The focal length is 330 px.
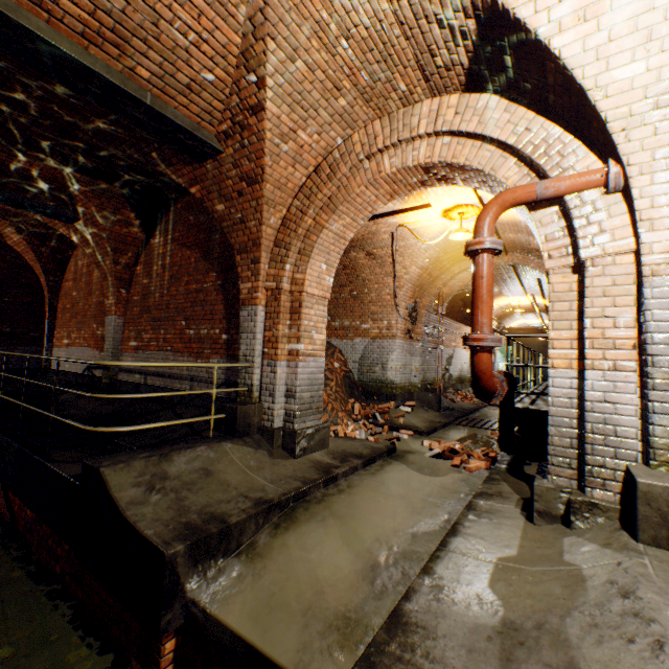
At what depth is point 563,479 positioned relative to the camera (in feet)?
10.4

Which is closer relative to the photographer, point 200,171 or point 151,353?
point 200,171

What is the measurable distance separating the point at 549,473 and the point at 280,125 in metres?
4.98

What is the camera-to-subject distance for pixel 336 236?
530 centimetres

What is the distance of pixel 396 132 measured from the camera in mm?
4281

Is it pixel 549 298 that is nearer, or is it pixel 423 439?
pixel 549 298

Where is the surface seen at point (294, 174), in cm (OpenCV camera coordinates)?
(-59, -237, 494)

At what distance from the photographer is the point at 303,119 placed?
4.32 metres

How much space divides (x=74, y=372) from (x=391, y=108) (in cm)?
1052

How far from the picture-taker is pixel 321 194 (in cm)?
491

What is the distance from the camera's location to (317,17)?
3.24m

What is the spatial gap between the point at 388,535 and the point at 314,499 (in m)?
1.07

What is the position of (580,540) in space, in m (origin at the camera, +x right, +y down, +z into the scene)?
(1.96, 1.64, 2.66)

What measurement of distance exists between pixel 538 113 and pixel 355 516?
4570 mm

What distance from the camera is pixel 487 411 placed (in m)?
12.1

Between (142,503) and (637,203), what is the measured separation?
16.8 feet

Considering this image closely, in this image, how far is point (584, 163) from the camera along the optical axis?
123 inches

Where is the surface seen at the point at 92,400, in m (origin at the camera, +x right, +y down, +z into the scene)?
(-5.47, 1.50, 7.55)

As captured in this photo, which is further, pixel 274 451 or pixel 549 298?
pixel 274 451

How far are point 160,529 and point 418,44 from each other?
5255mm

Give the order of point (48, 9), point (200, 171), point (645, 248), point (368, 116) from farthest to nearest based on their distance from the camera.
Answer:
point (200, 171) → point (368, 116) → point (48, 9) → point (645, 248)

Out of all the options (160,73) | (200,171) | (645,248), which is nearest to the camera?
(645,248)

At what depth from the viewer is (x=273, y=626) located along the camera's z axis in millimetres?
2414
